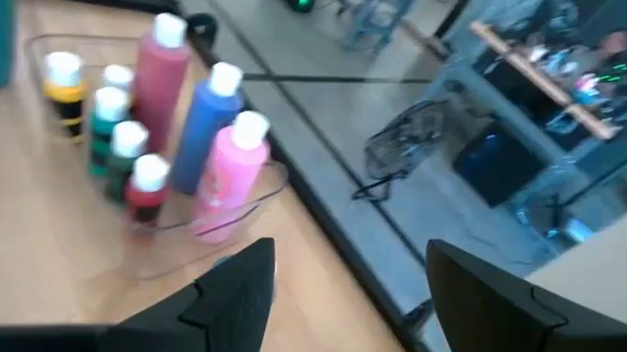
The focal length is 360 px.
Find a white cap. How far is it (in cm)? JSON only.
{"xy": [171, 25], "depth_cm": 35.0}
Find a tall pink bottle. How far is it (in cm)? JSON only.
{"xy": [164, 50], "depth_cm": 35.9}
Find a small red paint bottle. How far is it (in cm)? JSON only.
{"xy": [146, 190], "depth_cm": 31.4}
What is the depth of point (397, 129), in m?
2.064
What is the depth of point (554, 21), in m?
2.905
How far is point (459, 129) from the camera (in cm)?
312.7
